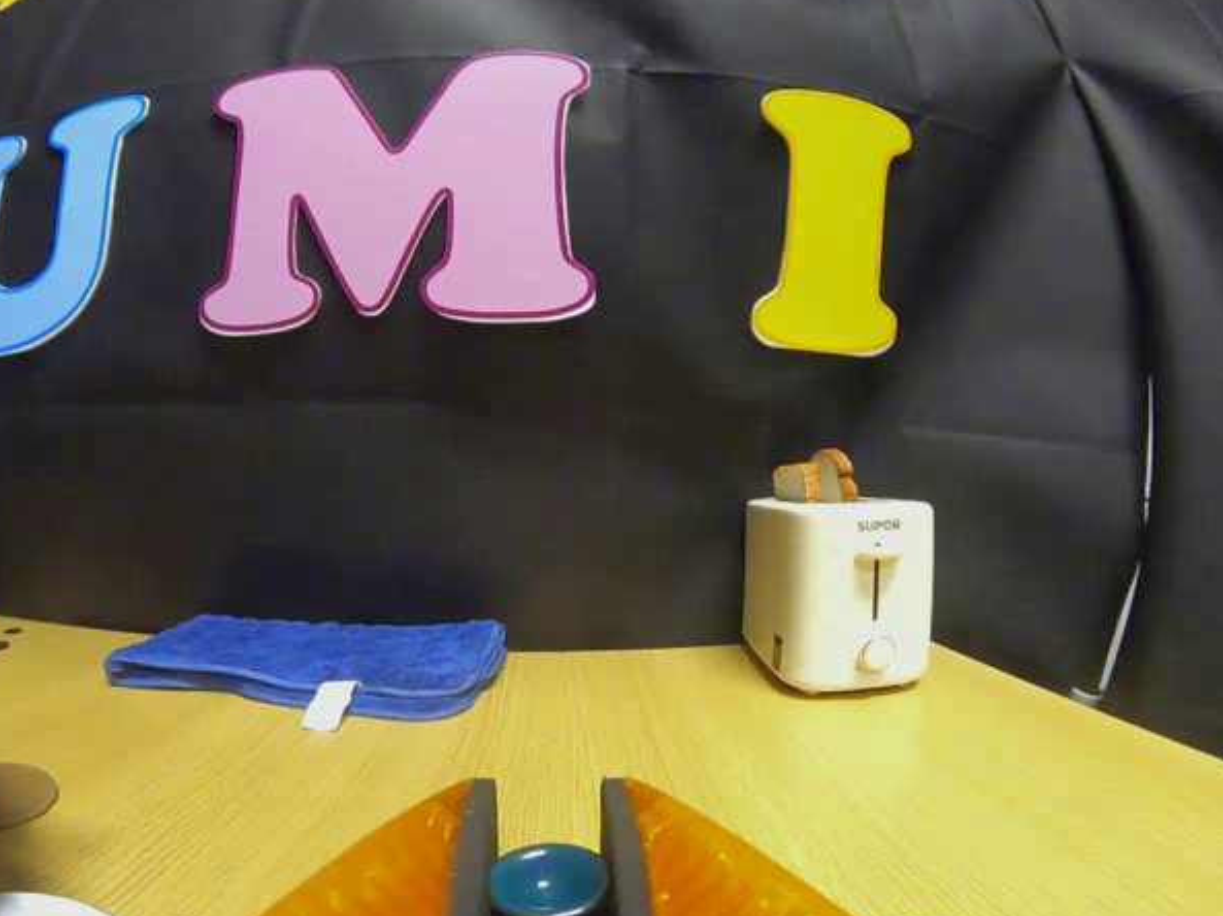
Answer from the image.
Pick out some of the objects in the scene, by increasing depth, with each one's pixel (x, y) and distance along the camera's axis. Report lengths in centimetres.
white toaster: [838, 595], 45.2 cm
pink letter M: [487, 145], 52.7 cm
blue towel: [425, 671], 52.7 cm
yellow letter I: [825, 298], 55.8 cm

